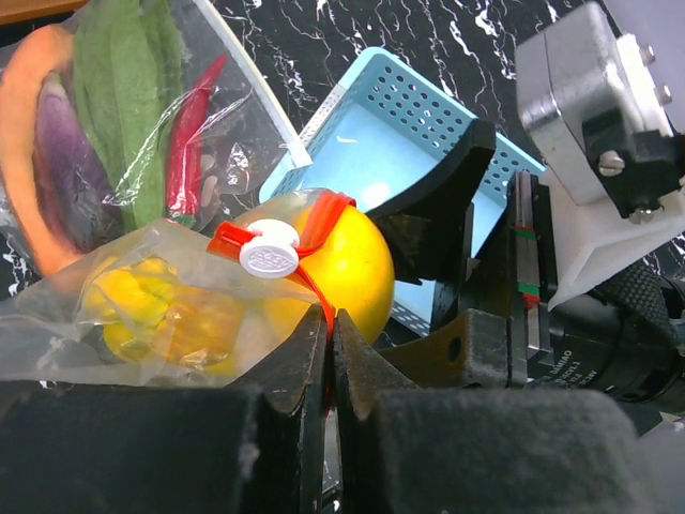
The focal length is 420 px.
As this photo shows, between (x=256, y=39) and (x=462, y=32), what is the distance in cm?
27.6

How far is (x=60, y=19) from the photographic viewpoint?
0.41m

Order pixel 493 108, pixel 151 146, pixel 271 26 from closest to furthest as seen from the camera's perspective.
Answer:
pixel 151 146 < pixel 271 26 < pixel 493 108

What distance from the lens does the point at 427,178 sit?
20.1cm

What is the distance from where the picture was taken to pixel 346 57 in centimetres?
49.4

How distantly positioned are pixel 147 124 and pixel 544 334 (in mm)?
347

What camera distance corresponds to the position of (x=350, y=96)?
43.9 cm

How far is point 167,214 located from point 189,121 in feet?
0.29

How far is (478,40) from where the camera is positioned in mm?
555

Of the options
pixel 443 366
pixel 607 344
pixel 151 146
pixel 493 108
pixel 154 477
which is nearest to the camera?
pixel 154 477

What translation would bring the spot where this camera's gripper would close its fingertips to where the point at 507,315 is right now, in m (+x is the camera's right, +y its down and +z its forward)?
(0.055, -0.002, -0.021)

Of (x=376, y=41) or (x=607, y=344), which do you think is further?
(x=376, y=41)

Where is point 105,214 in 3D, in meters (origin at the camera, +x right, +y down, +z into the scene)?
(-0.183, -0.036, 0.333)

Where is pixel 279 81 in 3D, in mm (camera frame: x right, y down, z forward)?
(-61, -198, 465)

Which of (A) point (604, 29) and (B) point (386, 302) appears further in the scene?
(B) point (386, 302)

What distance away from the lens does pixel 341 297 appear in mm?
168

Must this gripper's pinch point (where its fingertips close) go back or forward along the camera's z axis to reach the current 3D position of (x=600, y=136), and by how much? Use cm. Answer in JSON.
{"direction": "back", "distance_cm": 4.9}

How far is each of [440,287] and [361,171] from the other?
0.866 feet

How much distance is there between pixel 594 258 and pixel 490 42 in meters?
0.54

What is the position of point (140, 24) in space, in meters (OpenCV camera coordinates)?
(-0.175, -0.212, 0.373)

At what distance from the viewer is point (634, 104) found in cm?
9.4

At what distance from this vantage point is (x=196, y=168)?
1.218 ft

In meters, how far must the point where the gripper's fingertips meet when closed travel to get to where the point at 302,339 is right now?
0.04

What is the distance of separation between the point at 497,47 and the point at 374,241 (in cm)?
51.3

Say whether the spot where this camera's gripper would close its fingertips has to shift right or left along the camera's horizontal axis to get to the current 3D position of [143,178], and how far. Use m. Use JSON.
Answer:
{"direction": "left", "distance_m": 0.158}

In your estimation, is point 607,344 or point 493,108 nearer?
point 607,344

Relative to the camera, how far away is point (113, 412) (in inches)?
1.25
